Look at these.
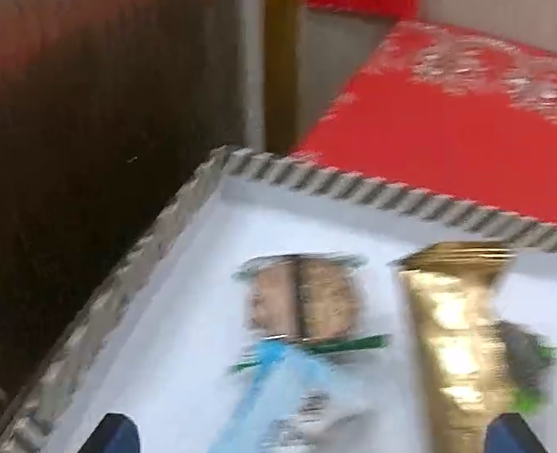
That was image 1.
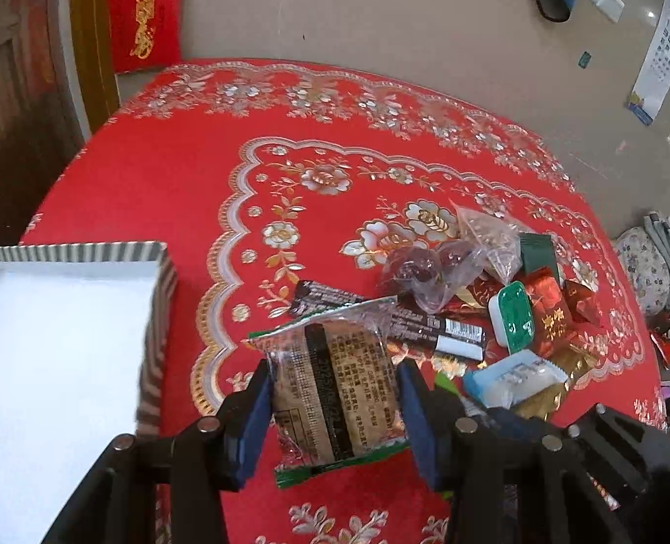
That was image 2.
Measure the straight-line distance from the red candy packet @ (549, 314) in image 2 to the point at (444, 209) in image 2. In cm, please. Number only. 14.7
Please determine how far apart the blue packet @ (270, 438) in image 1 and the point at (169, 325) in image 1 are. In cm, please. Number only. 9.0
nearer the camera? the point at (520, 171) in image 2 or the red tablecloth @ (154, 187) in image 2 red tablecloth @ (154, 187) in image 2
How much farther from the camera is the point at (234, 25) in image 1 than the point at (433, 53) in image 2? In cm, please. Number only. 19.4
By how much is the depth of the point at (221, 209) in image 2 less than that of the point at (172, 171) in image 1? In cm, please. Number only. 38.8
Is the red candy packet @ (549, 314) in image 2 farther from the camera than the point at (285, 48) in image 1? no
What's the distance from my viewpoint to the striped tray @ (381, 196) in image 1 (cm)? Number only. 25.8
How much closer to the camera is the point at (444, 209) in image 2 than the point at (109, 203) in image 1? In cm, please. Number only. 21.5
